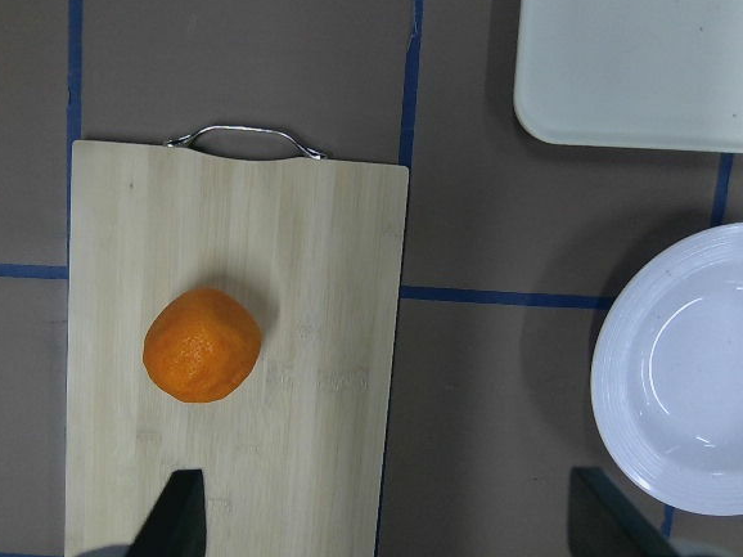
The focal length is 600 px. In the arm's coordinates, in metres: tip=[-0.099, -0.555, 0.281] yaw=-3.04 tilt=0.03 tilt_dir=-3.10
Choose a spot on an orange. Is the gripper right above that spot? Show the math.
Orange: at (202, 345)
Spot straight below the gripper: (344, 303)
Error right in the picture ≈ -0.094 m
Error up in the picture ≈ -0.013 m
Picture right, in the arm's axes = (cos(yaw), sin(yaw)) = (cos(-3.04), sin(-3.04)) = (-0.995, -0.101)
Picture up, in the arm's axes = (-sin(yaw), cos(yaw)) = (0.101, -0.995)
Move = error right × picture right + error up × picture up = -0.094 × (-0.995, -0.101) + (-0.013) × (0.101, -0.995) = (0.092, 0.022) m
Target = tip + move = (-0.099, -0.555) + (0.092, 0.022) = (-0.007, -0.533) m
Distance to move = √(0.092² + 0.022²) = 0.095 m
Lined up (within 0.02 m)? 0.095 ≥ 0.02, so no
